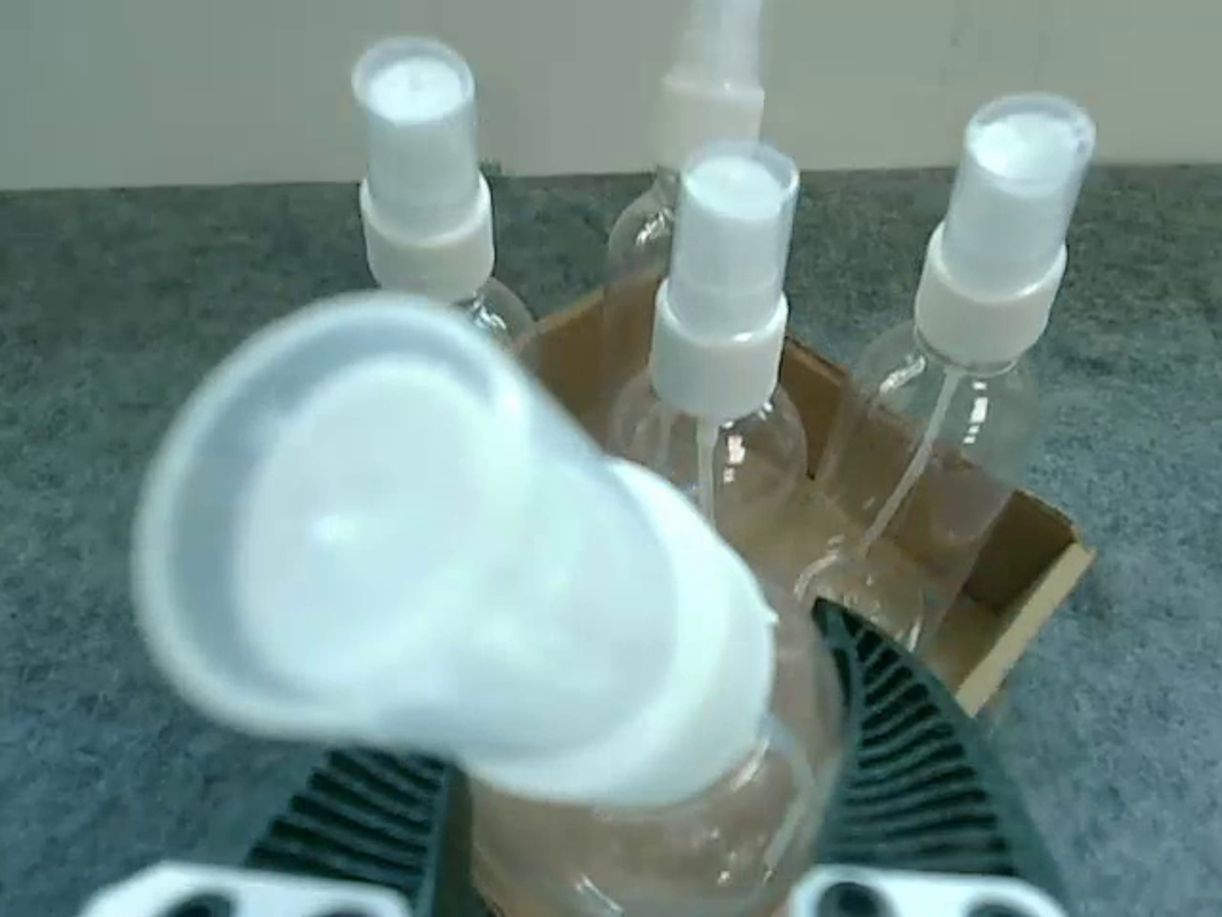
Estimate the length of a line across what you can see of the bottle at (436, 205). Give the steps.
Real size ≈ 2.2 cm
Endpoints: (362, 224), (488, 193)
Size in the image = √((488 - 362)² + (224 - 193)²) = 130 px
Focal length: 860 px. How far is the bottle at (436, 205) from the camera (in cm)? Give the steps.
Depth = focal length · real size / size in the image = 860 · 2.2 / 130 = 14.6 cm
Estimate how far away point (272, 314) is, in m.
0.32
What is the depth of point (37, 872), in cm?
19.5
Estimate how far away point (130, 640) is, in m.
0.23
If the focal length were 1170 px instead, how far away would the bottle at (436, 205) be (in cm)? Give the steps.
Depth = focal length · real size / size in the image = 1170 · 2.2 / 130 = 19.8 cm
